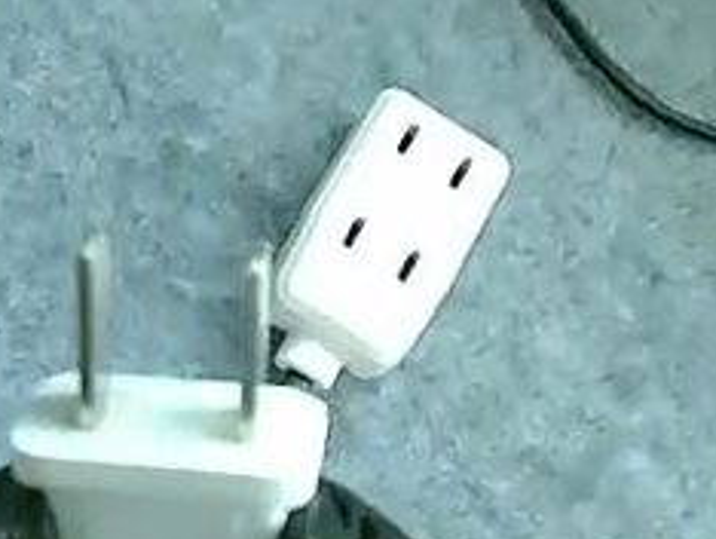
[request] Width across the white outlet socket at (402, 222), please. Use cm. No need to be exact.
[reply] The white outlet socket at (402, 222): about 3cm.
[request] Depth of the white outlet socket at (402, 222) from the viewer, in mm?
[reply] It's 256mm away.
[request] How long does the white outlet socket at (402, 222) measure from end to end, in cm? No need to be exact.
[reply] About 5cm, I think.
